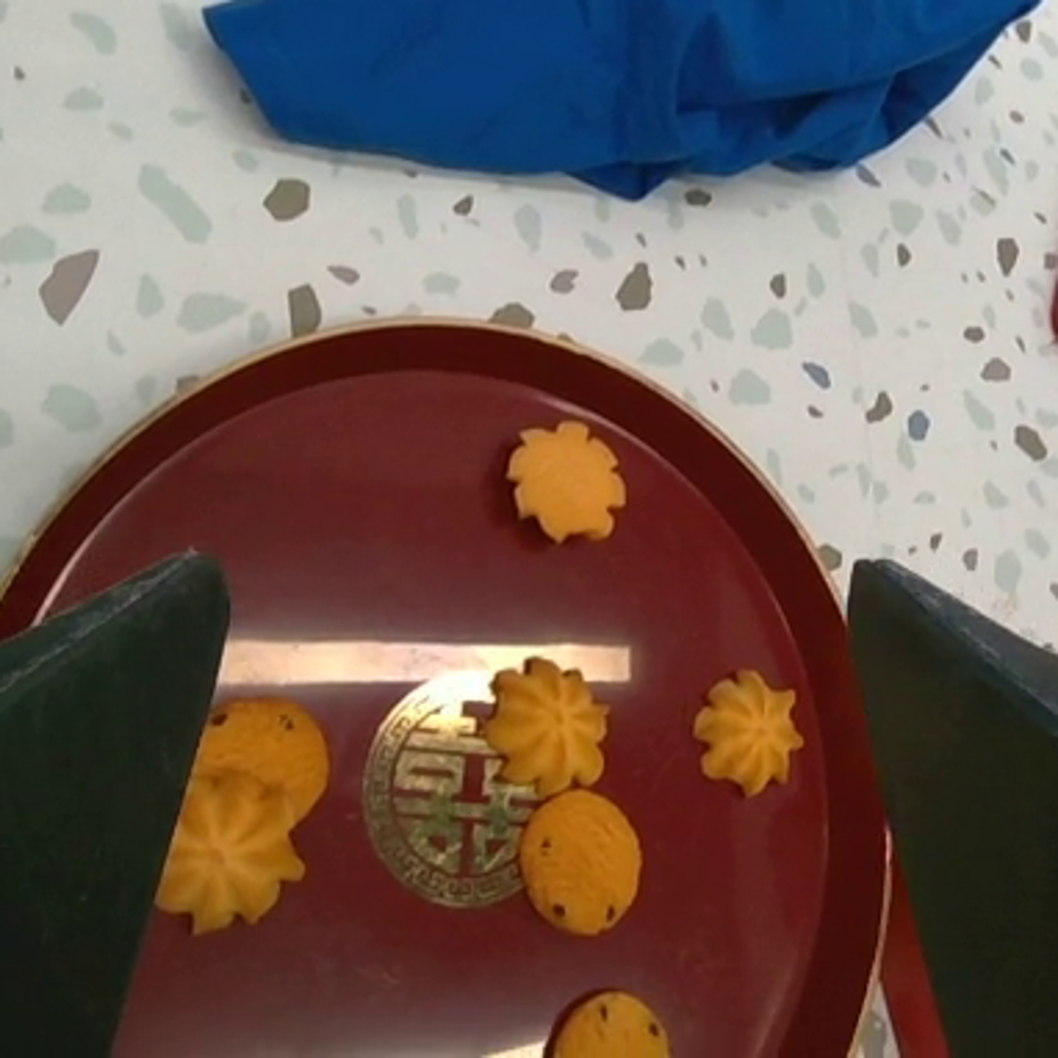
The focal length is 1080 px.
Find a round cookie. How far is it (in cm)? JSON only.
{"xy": [580, 843], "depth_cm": 34.5}
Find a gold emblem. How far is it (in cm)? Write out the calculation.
Location: (444, 810)
Endpoints: (404, 700), (489, 905)
Span in pixels = √((489 − 404)² + (905 − 700)²) = 222 px
Actual span ≈ 6.8 cm
Distance = focal length × actual span ÷ span in pixels = 1080 × 6.8 ÷ 222 = 33.1 cm
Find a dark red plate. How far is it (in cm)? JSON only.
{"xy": [339, 463], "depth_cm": 35.7}
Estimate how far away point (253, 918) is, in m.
0.297
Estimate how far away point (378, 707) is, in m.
0.338
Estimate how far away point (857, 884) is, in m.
0.378
